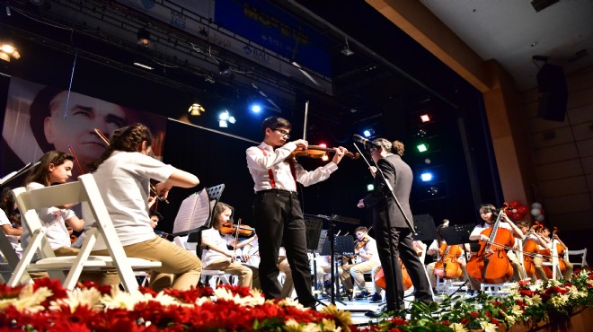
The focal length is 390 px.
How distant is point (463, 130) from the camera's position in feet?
29.6

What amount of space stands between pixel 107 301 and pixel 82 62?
8.10 m

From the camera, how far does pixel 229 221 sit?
567 centimetres

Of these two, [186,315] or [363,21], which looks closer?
[186,315]

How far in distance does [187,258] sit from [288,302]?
37.7 inches

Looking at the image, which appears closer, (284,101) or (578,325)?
(578,325)

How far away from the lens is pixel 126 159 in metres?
2.10

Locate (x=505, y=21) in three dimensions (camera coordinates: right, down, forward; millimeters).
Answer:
(3847, -2672, 7246)

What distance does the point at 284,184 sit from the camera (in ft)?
9.93

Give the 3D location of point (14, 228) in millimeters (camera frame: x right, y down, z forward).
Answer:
(-2948, 653, 4117)

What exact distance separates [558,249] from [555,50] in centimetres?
438

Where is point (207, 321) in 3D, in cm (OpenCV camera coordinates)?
(-23, 40, 101)

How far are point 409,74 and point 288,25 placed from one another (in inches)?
96.3

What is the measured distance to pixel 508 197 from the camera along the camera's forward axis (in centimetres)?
814

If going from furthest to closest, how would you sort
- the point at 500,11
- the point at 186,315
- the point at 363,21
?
the point at 500,11
the point at 363,21
the point at 186,315

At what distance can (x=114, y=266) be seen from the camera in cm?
177

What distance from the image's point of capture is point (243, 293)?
1.51 meters

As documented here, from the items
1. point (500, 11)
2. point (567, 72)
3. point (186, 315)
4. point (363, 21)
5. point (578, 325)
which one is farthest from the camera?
point (567, 72)

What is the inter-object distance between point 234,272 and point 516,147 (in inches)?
268

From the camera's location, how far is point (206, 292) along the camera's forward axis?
5.02ft

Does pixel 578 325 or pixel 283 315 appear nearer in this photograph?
pixel 283 315

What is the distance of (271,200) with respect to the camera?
2.91 m

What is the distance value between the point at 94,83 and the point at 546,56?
9666 mm
